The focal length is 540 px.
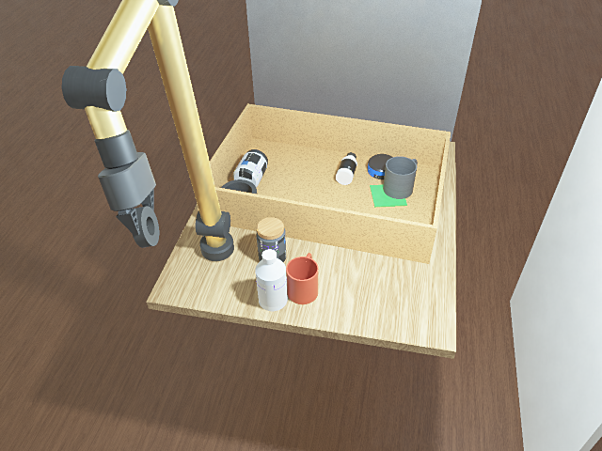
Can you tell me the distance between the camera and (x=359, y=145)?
1.592 meters

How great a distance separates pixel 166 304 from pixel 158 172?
1648 mm

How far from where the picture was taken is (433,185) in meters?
1.507

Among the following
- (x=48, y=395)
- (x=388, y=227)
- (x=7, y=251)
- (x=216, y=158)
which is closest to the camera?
(x=388, y=227)

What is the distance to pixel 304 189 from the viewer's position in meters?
1.503

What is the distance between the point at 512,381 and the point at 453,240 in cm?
80.2

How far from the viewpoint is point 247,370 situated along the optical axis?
6.279ft

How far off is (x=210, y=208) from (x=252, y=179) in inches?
11.42

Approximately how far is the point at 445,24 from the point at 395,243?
2.516 ft

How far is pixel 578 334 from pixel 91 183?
7.402ft

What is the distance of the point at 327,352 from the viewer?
1.962 metres

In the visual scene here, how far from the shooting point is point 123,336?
202.6cm

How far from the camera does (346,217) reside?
4.159ft

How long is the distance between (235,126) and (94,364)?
1053 mm

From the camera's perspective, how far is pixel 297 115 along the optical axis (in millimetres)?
1580

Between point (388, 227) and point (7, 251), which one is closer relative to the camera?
point (388, 227)

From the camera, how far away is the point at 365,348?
197.4 cm

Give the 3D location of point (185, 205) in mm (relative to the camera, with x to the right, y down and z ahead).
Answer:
(-551, -97, 2562)

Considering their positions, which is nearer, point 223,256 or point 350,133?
point 223,256

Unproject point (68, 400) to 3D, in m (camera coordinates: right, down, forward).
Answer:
(-0.800, 0.603, 1.840)

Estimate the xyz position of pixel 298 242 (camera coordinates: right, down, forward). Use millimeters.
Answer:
(-6, 44, 1356)

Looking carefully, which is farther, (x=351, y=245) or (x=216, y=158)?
(x=216, y=158)

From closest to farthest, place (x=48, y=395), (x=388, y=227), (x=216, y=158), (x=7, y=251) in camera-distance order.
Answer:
(x=388, y=227), (x=216, y=158), (x=48, y=395), (x=7, y=251)
